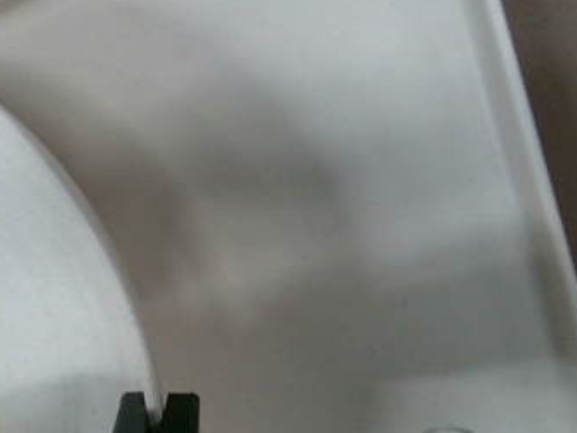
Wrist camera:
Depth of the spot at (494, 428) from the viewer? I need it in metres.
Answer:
0.188 metres
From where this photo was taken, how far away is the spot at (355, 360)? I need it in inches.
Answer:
7.7 inches
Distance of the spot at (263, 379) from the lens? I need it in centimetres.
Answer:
20.8 centimetres
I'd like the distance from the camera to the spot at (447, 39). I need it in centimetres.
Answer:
16.8 centimetres
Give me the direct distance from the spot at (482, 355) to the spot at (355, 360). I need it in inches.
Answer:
1.3 inches
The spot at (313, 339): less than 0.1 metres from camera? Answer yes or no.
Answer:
no
